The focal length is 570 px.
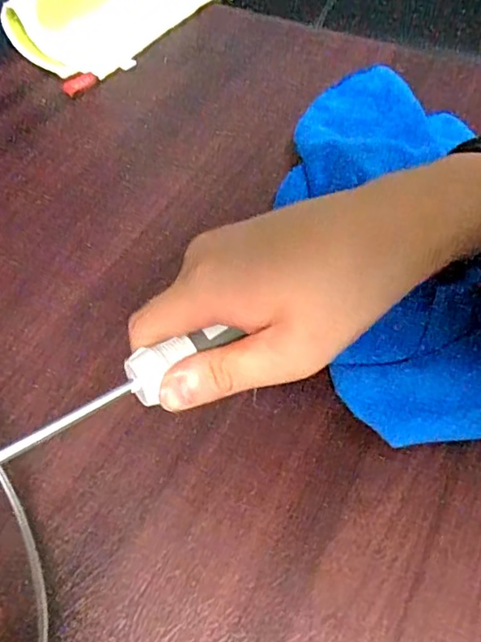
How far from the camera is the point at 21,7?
0.570 m

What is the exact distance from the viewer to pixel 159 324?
22.6cm

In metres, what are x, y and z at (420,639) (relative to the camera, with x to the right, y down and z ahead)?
(0.080, 0.141, 0.256)

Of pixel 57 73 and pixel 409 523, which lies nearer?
pixel 409 523

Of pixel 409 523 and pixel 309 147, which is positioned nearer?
pixel 409 523

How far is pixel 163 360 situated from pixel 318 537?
128 mm

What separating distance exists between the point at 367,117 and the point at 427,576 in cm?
31.9

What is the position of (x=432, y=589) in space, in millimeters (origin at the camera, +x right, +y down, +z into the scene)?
(89, 124, 267)

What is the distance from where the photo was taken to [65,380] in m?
0.338

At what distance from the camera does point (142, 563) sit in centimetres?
27.8

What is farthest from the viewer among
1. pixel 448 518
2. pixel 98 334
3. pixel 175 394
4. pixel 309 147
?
pixel 309 147

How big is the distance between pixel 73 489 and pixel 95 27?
514mm

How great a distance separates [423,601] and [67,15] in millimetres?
631

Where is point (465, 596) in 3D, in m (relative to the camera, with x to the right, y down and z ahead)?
(0.103, 0.126, 0.265)

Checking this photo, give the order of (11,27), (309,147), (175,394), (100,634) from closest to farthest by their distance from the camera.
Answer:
(175,394) → (100,634) → (309,147) → (11,27)

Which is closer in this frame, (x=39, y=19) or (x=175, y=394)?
(x=175, y=394)

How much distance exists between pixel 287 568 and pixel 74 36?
559 mm

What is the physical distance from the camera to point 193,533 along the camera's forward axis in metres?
0.286

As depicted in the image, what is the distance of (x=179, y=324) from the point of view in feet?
0.730

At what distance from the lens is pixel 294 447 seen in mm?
308

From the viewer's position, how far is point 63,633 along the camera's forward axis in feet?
0.854

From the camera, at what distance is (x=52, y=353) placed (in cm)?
35.2

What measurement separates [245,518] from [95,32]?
0.537 meters
